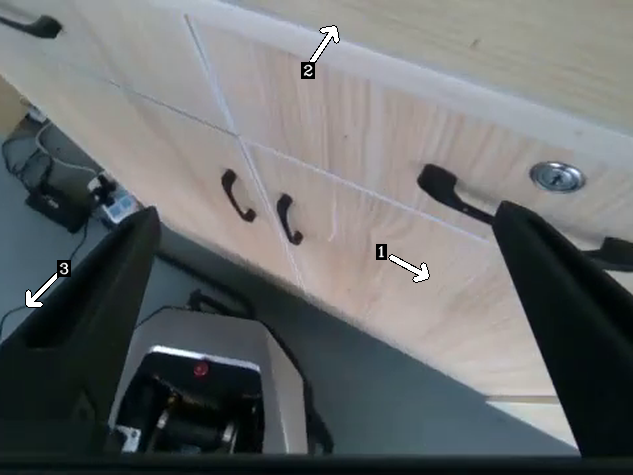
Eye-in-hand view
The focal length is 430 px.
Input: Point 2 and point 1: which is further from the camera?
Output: point 1
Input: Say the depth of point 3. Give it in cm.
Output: about 116.3 centimeters
